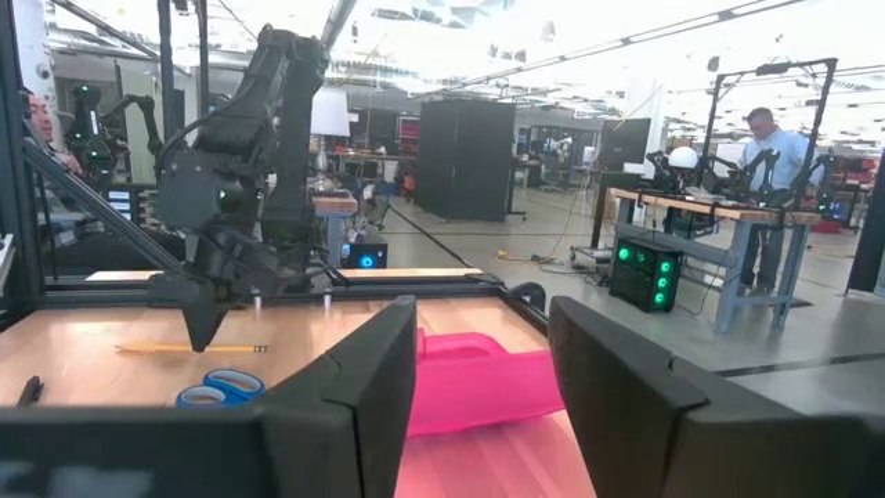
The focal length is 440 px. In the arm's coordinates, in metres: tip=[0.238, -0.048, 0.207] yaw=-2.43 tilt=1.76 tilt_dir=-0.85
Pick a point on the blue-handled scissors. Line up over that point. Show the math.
Blue-handled scissors: pixel (231, 386)
Going straight down, the gripper lands: below the image
Gap right in the image ≈ -0.209 m
Gap up in the image ≈ 0.311 m
Image right, in the arm's axes = (cos(yaw), sin(yaw)) = (cos(-2.43), sin(-2.43)) = (-0.757, -0.653)
Image up, in the arm's axes = (-sin(yaw), cos(yaw)) = (0.653, -0.757)
Move = gap right × image right + gap up × image up = -0.209 × (-0.757, -0.653) + 0.311 × (0.653, -0.757) = (0.361, -0.099) m
New position = tip + move = (0.238, -0.048) + (0.361, -0.099) = (0.599, -0.147) m
Distance to move = √(0.361² + (-0.099)²) = 0.374 m
Lined up to begin with (within 0.02 m)? 0.374 ≥ 0.02, so no
